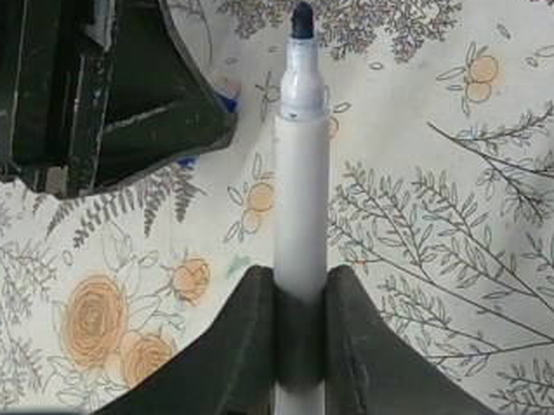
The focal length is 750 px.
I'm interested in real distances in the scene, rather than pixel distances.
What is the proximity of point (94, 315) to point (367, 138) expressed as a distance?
14.5 centimetres

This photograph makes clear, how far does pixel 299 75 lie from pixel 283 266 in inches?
1.29

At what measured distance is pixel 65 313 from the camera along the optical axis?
1.108 feet

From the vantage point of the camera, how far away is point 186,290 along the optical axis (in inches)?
11.72

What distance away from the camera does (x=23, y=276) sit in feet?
1.18

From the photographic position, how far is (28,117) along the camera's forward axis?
8.43 inches

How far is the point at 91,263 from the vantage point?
0.34 meters

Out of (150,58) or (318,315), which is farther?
(150,58)

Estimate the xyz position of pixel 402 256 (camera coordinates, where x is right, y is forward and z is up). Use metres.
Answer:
(0.041, 0.246, -0.016)

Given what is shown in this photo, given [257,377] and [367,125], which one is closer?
[257,377]

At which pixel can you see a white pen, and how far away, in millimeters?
(301, 183), 119 millimeters

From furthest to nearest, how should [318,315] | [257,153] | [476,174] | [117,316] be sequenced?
[117,316] > [257,153] > [476,174] > [318,315]

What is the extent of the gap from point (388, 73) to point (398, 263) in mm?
68

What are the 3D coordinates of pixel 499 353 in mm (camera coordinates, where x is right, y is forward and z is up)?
(66, 220, -43)

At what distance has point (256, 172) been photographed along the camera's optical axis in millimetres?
290

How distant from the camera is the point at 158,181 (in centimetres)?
32.1

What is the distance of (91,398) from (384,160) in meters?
0.16

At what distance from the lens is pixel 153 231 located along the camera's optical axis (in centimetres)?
31.6
